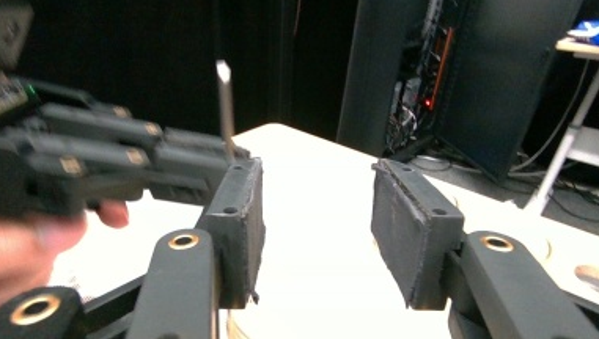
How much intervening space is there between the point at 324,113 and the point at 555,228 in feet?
3.93

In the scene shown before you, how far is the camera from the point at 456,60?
1.80 meters

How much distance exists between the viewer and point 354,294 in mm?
326

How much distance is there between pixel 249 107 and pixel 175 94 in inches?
13.97

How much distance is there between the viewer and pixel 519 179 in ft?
5.79

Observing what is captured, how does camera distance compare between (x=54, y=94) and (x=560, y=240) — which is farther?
(x=560, y=240)

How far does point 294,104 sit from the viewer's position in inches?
63.67

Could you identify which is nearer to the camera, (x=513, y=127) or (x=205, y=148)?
(x=205, y=148)

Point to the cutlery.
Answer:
(225,105)

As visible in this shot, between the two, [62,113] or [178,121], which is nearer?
[62,113]

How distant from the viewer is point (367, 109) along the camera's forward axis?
1.59 metres

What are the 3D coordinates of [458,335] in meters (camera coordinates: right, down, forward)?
(0.032, 0.033, 0.068)

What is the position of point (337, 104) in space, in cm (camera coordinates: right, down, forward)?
(16.5, -28.6, 151.3)

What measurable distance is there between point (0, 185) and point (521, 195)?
1941 mm

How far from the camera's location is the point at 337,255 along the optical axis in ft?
1.22

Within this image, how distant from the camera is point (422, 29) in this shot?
180.3 centimetres

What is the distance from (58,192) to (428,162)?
199.3 centimetres

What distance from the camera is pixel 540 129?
1.72 meters
